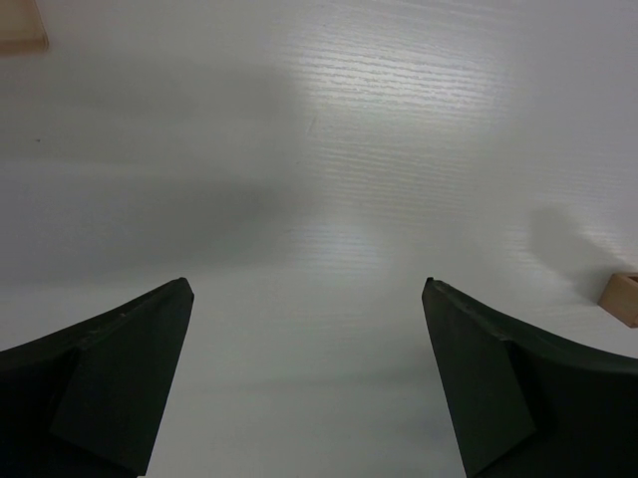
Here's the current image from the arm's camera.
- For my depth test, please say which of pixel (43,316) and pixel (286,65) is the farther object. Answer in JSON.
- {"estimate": "pixel (43,316)"}
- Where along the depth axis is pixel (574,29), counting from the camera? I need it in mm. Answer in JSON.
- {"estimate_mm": 203}
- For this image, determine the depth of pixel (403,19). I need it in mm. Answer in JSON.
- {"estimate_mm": 183}
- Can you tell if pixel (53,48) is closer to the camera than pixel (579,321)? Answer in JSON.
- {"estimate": true}
